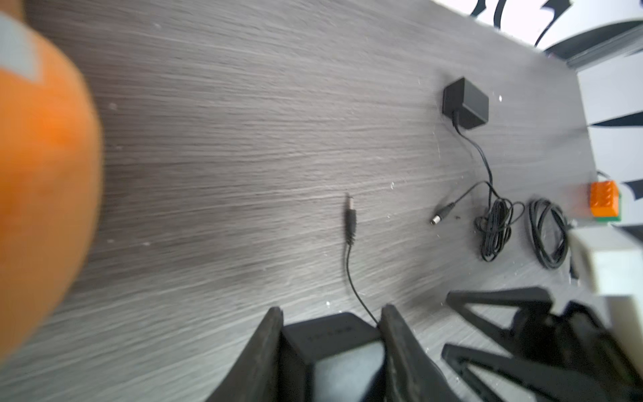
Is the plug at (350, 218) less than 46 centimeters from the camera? yes
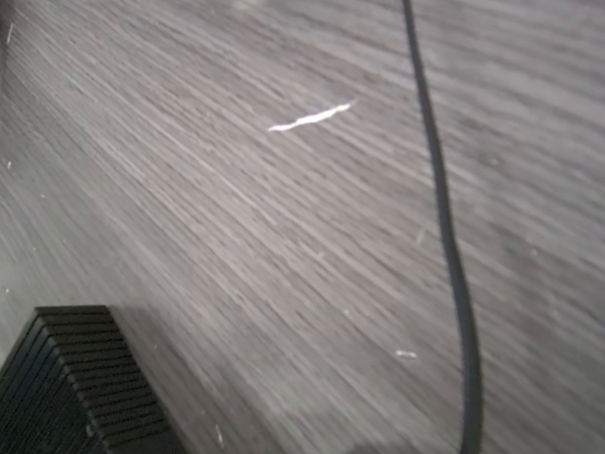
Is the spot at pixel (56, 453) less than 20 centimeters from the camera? yes
